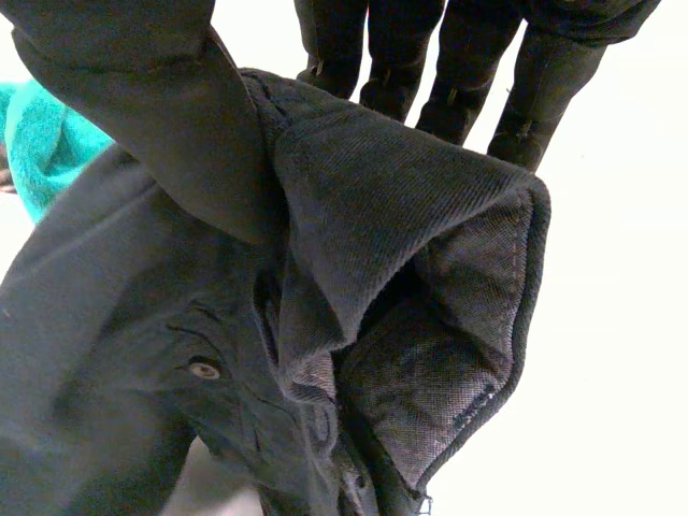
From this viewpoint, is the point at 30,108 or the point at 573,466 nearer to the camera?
the point at 30,108

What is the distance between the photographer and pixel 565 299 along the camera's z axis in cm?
65.2

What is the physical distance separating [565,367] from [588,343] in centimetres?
5.2

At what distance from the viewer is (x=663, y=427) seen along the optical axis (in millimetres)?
616

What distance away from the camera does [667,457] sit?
0.620 m

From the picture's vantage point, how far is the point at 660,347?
1.975ft

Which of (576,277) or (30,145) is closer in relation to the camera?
(30,145)

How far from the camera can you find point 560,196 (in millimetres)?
630

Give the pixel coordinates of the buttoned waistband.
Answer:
(376, 214)

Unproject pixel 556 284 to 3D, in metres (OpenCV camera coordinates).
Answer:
(0.336, 0.046, 0.655)

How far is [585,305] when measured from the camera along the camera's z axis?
0.640 meters

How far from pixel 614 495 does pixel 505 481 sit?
229mm

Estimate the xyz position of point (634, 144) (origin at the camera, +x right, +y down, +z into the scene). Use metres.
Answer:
(0.405, -0.151, 0.577)

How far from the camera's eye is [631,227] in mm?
596

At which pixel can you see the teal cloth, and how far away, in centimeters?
(42, 149), 50.2 centimeters

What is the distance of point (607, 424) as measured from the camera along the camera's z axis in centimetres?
65.1

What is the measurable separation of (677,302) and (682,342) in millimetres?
58

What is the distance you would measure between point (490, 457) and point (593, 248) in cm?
33.5
